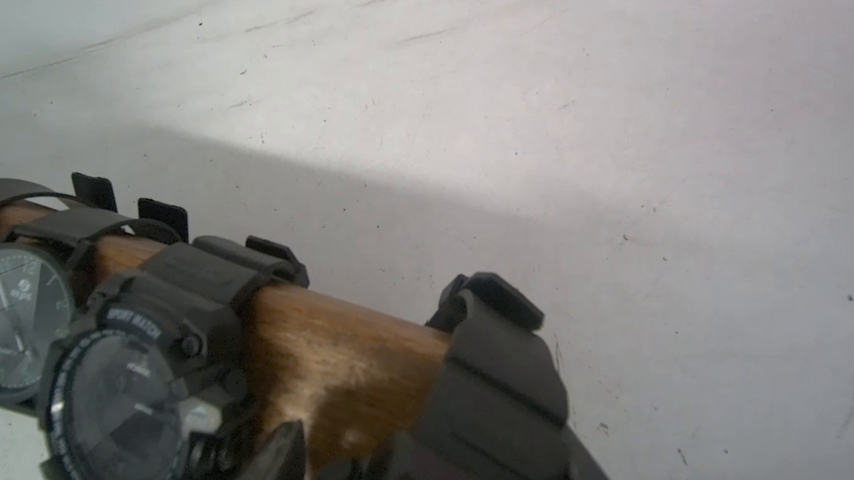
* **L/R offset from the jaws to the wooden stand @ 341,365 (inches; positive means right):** -0.8
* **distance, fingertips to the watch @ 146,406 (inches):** 2.5
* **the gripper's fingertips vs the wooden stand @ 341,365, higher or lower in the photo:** lower
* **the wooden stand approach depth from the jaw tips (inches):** 0.5
